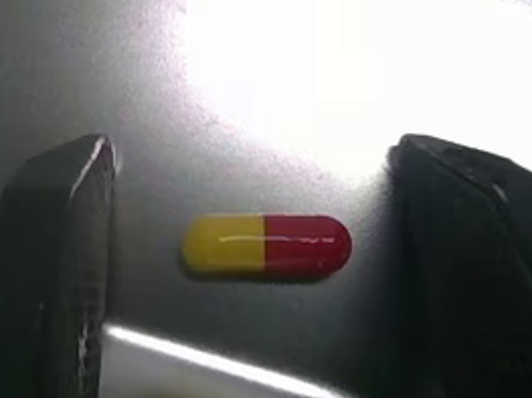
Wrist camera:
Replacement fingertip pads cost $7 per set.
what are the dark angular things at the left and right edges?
Gripper fingers
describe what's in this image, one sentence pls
A two-tone red and yellow capsule lies on a shiny grey surface between two dark gripper fingers.
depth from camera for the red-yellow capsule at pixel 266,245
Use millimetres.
Approx. 98 mm.
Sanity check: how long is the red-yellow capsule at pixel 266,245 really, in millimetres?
Approx. 21 mm.
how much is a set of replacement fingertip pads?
$7 per set
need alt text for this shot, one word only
Capsule
